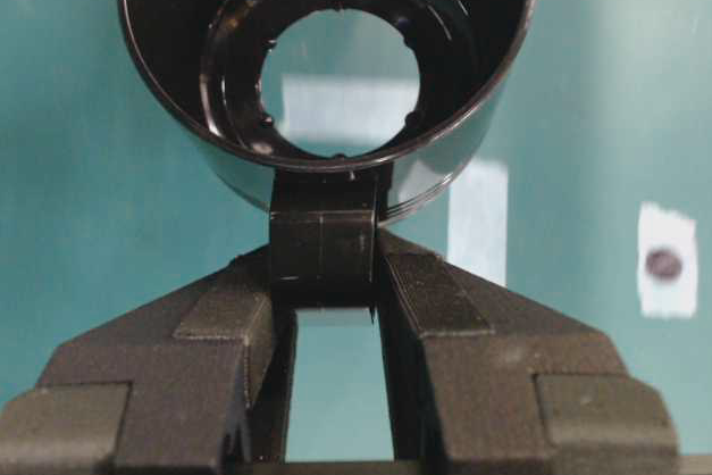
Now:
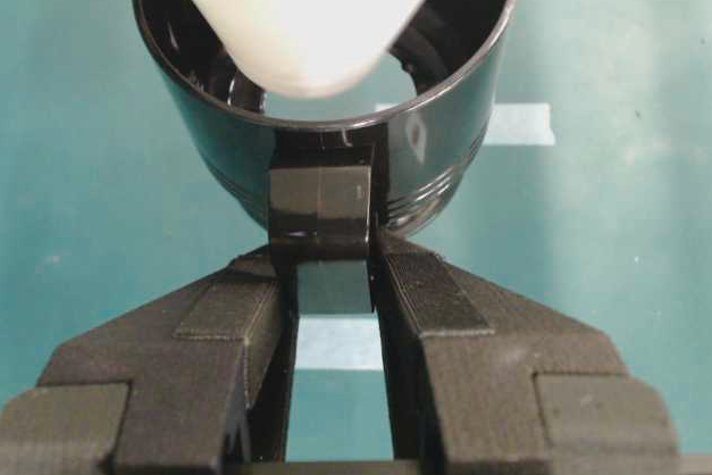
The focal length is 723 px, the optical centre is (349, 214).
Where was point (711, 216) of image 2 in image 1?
out of view
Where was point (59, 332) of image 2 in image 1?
[40, 97]
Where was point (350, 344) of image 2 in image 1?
[365, 120]
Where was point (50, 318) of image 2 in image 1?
[29, 82]
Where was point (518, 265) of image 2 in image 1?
[556, 40]
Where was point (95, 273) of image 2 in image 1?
[78, 33]
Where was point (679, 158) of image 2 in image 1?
out of view
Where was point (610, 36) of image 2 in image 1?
out of view
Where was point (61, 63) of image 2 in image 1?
out of view
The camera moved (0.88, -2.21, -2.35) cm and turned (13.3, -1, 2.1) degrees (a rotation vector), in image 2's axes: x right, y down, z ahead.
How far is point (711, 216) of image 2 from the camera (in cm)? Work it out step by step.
In image 1: out of view, so can't triangulate
Depth by eye ≈ 26.3 cm
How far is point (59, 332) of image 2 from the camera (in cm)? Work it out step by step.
In image 1: (40, 97)
Lens distortion: small
Without the rotation = (40, 97) rotated by (-13.3, 1, -2.1) degrees = (56, 277)
Parallax in y = 277 - 332 = -55 px
Pixels from centre = 277 - 214 = 63 px
Depth = (focal length · move down - pixels from centre · move ahead) / parallax = (723 · (-2.21) - 63 · (-2.35)) / (-55) = (-1597.83 - (-148.05)) / (-55) = -1449.78 / (-55) = 26.4 cm
